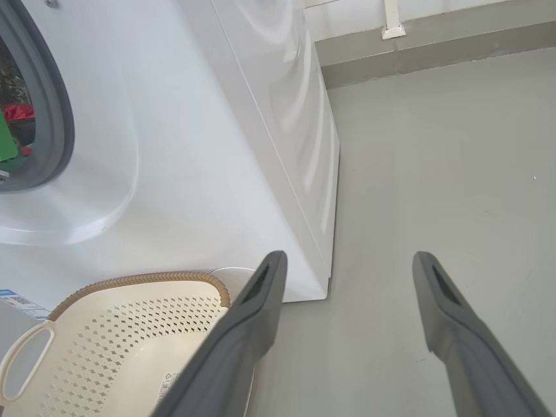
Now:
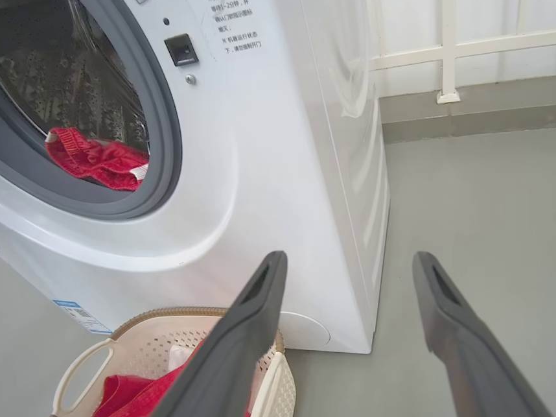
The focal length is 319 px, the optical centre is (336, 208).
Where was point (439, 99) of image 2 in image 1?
[384, 34]
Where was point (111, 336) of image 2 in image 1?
[49, 318]
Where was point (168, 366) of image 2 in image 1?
[122, 341]
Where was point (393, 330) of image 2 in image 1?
[349, 273]
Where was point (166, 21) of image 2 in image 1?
out of view
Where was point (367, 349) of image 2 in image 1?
[322, 295]
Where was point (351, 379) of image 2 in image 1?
[310, 324]
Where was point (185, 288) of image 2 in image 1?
[119, 258]
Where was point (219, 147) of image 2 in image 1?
[106, 88]
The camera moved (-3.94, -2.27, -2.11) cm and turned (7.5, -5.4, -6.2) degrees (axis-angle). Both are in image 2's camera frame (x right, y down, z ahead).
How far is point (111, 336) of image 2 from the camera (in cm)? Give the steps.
In image 1: (49, 318)
Lens distortion: too large to triangulate
Depth ≈ 46.0 cm
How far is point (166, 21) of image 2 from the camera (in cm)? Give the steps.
In image 1: out of view, so can't triangulate
Depth ≈ 24.0 cm
